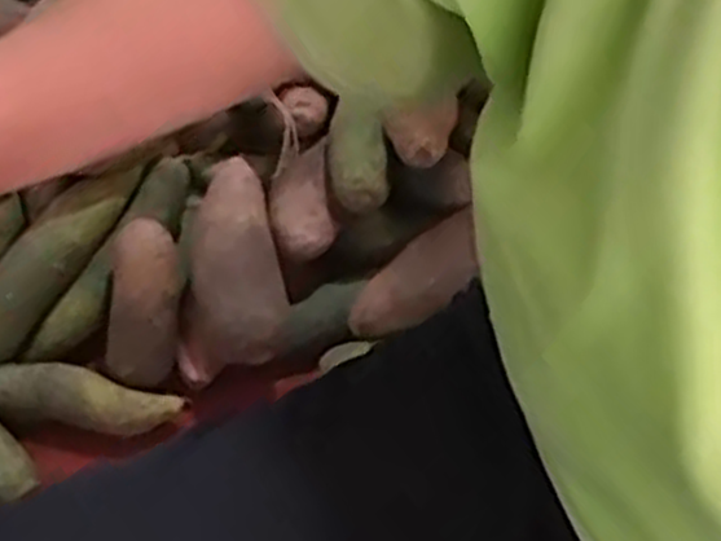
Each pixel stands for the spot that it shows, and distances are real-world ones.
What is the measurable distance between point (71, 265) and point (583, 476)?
0.653 metres

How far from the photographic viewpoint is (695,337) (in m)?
0.258

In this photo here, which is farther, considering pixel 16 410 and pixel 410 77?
pixel 16 410

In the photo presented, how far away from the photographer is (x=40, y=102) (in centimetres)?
39.4

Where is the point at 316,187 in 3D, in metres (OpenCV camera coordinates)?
(-0.040, -0.075, 0.916)

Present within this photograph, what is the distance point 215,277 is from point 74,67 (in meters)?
0.433

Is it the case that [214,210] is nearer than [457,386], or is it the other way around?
[457,386]

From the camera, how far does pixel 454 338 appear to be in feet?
1.448

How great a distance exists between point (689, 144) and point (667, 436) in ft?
0.268

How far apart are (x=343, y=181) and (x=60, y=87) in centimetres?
49.7

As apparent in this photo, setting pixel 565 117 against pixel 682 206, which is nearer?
pixel 682 206

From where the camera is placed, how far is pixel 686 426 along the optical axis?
0.884 ft

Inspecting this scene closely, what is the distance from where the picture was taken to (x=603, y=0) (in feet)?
0.876

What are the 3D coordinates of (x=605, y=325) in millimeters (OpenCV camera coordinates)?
(67, 15, 279)

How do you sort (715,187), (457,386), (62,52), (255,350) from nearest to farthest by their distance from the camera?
1. (715,187)
2. (62,52)
3. (457,386)
4. (255,350)

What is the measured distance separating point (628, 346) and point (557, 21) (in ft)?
0.293

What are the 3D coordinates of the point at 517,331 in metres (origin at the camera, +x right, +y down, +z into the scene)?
(0.050, 0.020, 0.327)

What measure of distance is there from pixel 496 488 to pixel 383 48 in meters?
0.193

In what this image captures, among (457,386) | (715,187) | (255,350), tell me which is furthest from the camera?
(255,350)

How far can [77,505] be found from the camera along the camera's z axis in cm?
34.7

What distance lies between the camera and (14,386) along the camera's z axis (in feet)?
2.787

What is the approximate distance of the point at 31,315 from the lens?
0.874 metres

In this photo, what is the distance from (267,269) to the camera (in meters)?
0.855
